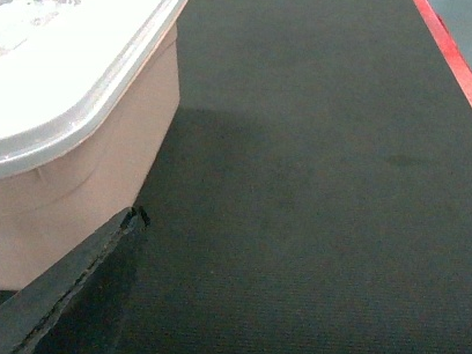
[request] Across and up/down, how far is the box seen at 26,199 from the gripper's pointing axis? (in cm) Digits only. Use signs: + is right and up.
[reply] [-16.3, -10.6]
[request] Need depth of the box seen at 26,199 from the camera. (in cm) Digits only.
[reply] 26.8
